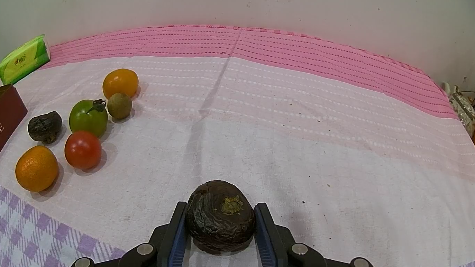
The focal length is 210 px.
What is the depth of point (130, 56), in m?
0.275
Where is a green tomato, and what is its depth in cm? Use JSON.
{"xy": [88, 118], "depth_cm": 14.6}
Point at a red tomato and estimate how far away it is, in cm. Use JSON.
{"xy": [83, 149], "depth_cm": 13.1}
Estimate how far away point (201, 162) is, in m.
0.149
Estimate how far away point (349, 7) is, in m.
0.270
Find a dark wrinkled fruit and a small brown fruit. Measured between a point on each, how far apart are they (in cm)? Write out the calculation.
Dark wrinkled fruit: pixel (221, 215), depth: about 10.2 cm
Small brown fruit: pixel (119, 105), depth: about 16.7 cm
Gap in the image plane: about 11.4 cm
Depth gap = 16.7 - 10.2 = 6.5 cm
Distance = sqrt(gap in the image plane^2 + depth gap^2) = sqrt(11.4^2 + 6.5^2) = 13.1 cm
